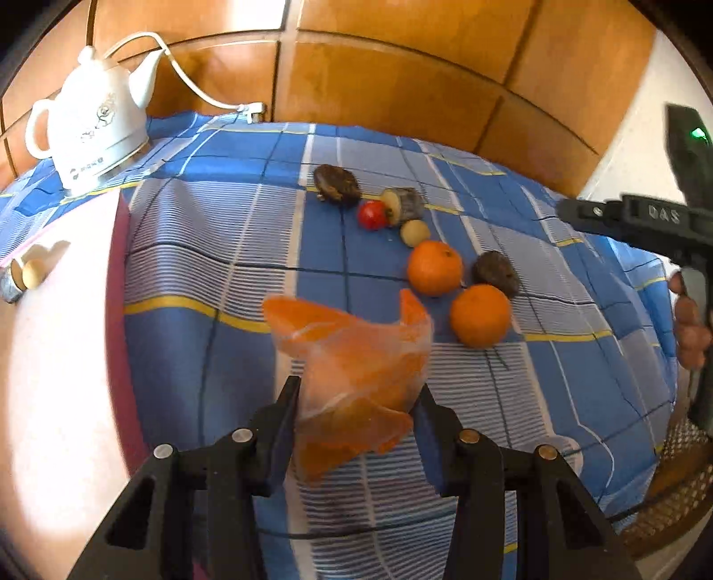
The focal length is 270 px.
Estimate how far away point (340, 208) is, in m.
0.232
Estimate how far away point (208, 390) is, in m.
0.107
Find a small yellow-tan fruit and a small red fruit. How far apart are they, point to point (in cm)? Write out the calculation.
Small yellow-tan fruit: at (414, 230), depth: about 21.1 cm
Small red fruit: at (372, 212), depth: about 21.0 cm
Offset in the image plane: about 3.7 cm
Depth offset = 21.1 - 21.0 = 0.1 cm
Distance = sqrt(offset in the image plane^2 + depth offset^2) = sqrt(3.7^2 + 0.1^2) = 3.7 cm
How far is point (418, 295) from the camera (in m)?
0.189
